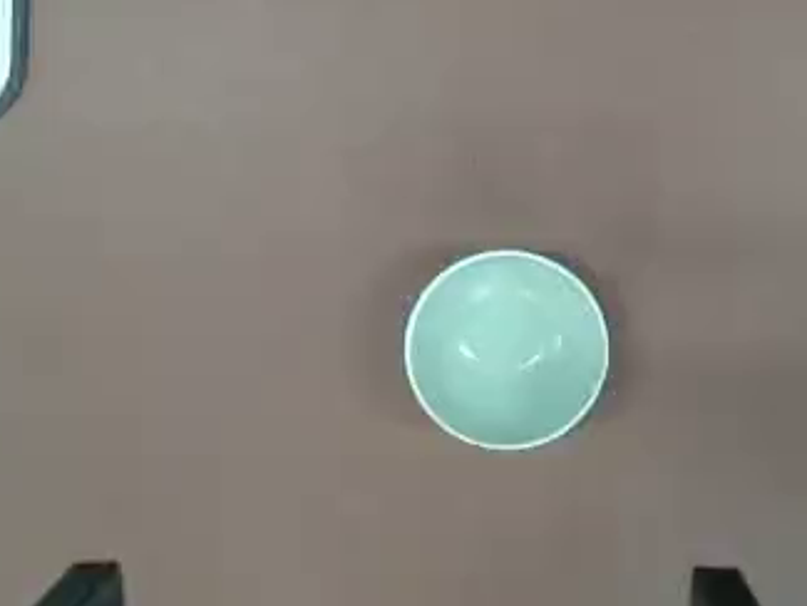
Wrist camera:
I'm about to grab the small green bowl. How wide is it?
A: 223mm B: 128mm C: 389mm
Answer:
B
